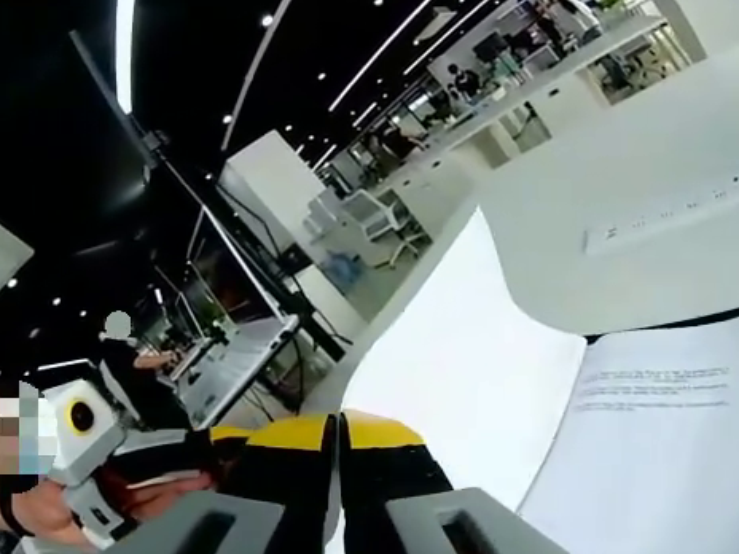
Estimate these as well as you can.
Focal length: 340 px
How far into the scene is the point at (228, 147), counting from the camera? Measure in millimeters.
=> 4262 mm
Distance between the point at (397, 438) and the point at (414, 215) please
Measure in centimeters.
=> 308.0 cm
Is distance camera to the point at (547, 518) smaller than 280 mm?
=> Yes
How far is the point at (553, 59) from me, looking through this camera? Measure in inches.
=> 113.6 in
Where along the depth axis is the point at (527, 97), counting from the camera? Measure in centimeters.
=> 182.0 cm
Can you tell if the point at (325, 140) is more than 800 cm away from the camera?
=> No
